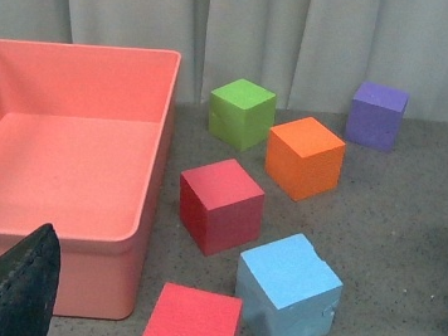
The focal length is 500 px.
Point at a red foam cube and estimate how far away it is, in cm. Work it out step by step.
Location: (222, 198)
Edges: (209, 165), (235, 245)
Size in pixels = sqrt((235 - 209)^2 + (245 - 165)^2) = 84 px
True size: about 8.0 cm
Depth = focal length * true size / size in pixels = 500 * 8.0 / 84 = 47.6 cm
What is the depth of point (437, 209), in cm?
55.0
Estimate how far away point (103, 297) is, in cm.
38.4
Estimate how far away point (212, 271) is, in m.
0.46
